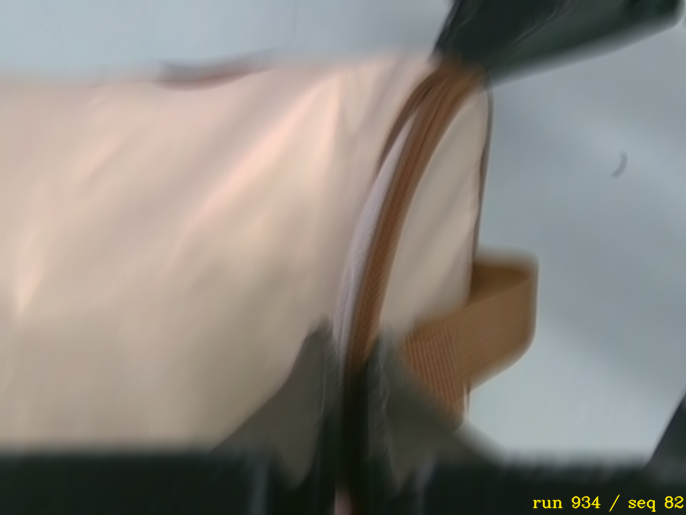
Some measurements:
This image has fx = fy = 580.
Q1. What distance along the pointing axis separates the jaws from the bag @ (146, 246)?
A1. 2.1 centimetres

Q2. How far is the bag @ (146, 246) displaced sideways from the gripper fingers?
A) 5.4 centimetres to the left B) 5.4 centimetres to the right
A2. A)

